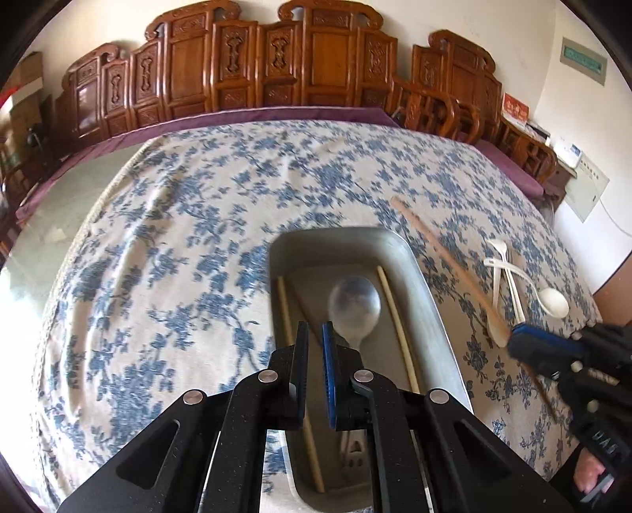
### How long would a straight line from the point at (190, 440) to the metal spoon located at (354, 308) be?
The distance is about 15.7 centimeters.

### How long would a straight line from the point at (352, 270) to the point at (350, 140) be?
The distance is about 35.6 centimeters.

### How long would a straight line from the point at (187, 279) to the point at (363, 465) be?
The distance is about 23.4 centimeters.

